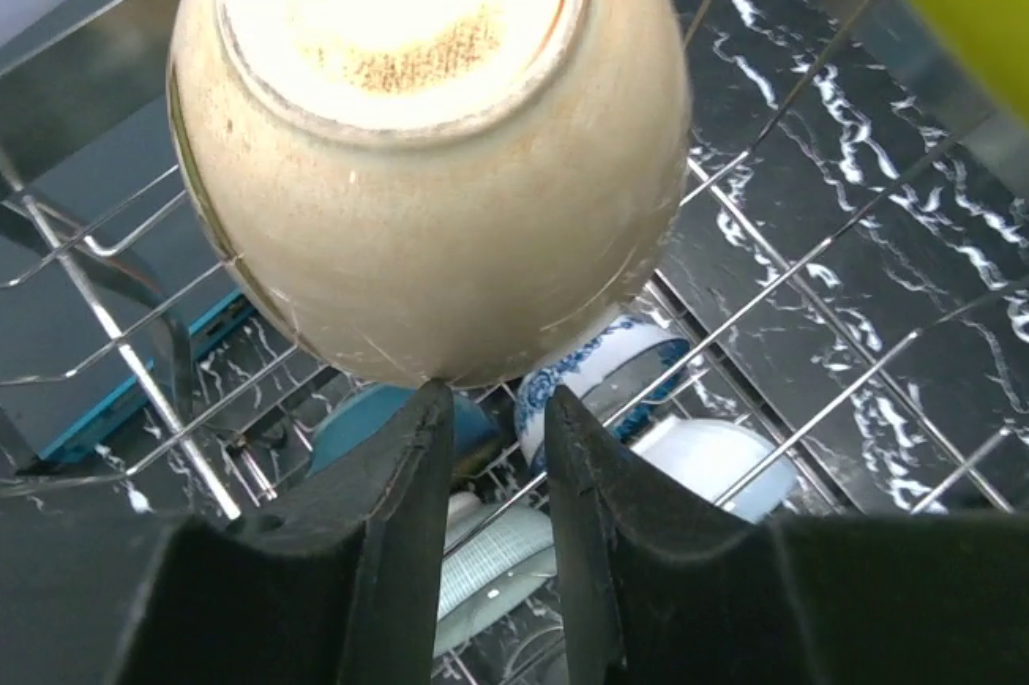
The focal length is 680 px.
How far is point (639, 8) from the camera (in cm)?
11.4
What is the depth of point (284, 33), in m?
0.106
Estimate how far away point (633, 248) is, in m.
0.133
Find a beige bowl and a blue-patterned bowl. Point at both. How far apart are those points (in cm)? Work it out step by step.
Beige bowl: at (428, 89), depth ≈ 10.4 cm
Blue-patterned bowl: at (619, 362), depth ≈ 36.5 cm
Offset across the image ≈ 9.4 cm
Depth offset = 36.5 − 10.4 = 26.1 cm
Total distance = √(offset across the image² + depth offset²) = √(9.4² + 26.1²) = 27.7 cm
